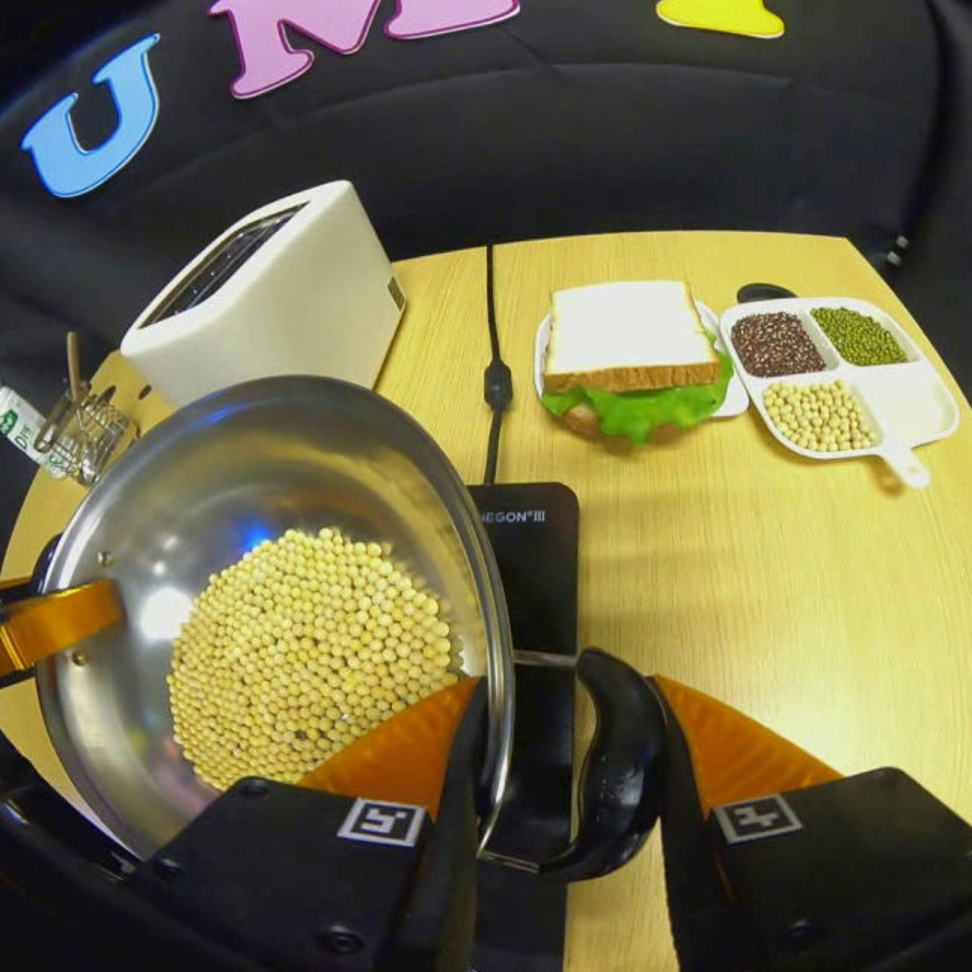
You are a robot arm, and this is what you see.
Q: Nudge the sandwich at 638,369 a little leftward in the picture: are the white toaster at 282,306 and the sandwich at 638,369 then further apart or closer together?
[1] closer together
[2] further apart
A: 1
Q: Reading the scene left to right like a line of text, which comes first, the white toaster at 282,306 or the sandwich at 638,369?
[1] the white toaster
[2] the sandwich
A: 1
